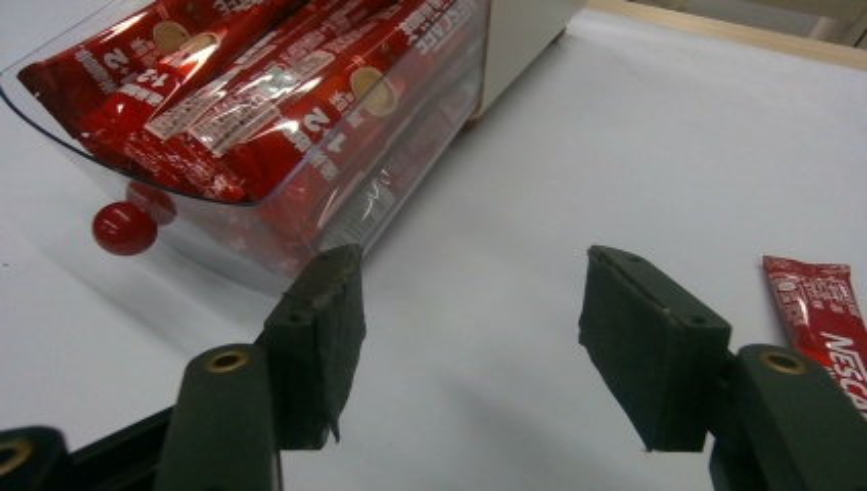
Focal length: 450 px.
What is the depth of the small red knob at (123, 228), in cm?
13.1
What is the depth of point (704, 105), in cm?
25.1
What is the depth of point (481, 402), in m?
0.138
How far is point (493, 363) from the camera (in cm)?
14.7
